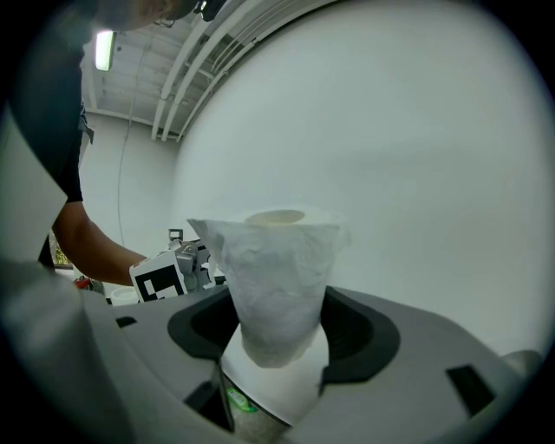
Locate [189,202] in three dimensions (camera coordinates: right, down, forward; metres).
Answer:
(-0.713, -0.148, 0.905)

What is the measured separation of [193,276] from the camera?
0.544ft

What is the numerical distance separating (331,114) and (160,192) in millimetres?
2367

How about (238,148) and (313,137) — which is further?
(238,148)

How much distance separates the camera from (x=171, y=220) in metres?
1.535

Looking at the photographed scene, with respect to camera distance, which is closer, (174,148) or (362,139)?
(362,139)

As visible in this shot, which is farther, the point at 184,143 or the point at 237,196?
the point at 184,143

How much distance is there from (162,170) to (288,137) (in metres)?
2.334

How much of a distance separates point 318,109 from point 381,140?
19.4 cm

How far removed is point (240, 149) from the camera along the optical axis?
19.30 inches

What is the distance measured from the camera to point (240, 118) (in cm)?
52.1

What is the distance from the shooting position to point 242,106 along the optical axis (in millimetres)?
529

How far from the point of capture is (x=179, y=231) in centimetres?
106.0

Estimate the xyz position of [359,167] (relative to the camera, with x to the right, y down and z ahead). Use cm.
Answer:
(16.2, -11.0, 23.3)

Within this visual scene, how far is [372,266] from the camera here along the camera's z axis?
212 mm

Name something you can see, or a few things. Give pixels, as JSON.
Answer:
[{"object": "new roll", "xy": [280, 282]}]

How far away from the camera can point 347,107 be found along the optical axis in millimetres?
242

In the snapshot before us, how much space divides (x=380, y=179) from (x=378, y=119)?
0.146 m
